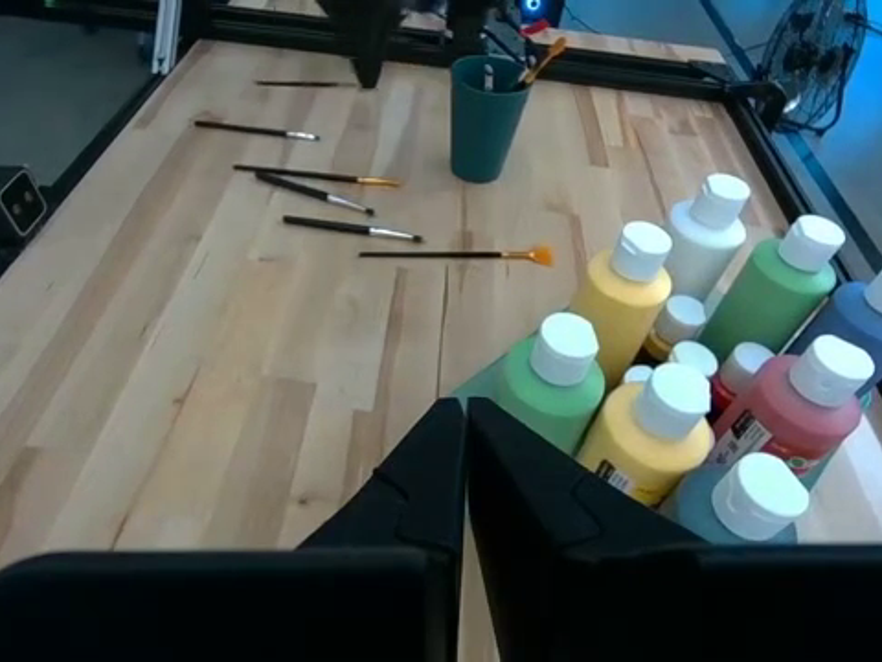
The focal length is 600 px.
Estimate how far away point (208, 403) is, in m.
0.418
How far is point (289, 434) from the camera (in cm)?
40.7
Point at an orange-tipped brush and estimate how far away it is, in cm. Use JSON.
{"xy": [539, 254], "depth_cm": 55.8}
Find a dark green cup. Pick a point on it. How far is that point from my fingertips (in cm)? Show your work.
Where the fingertips would meet: at (478, 426), depth: about 10.9 cm
Dark green cup: at (486, 111), depth: about 56.3 cm
Ahead = object depth - fingertip depth = 56.3 - 10.9 = 45.4 cm
Right of the fingertips: about 5.1 cm
Down from the fingertips: about -22.0 cm
Total distance = sqrt(ahead^2 + right^2 + down^2) = sqrt(45.4^2 + 5.1^2 + (-22.0)^2) = 50.7 cm
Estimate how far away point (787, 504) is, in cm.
21.7
